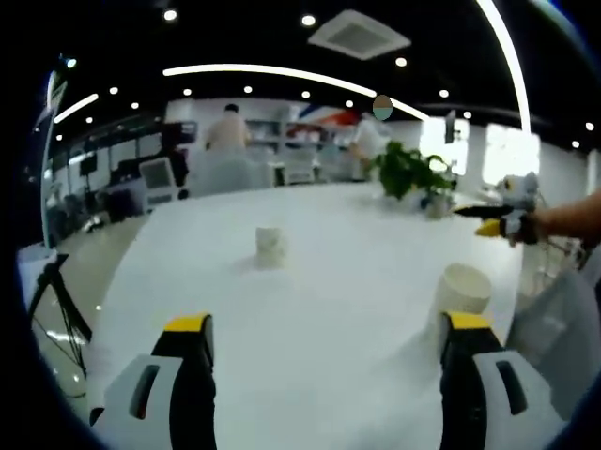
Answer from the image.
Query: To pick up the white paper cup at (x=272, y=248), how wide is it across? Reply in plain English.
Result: Measured across, the white paper cup at (x=272, y=248) comes to 59 mm.
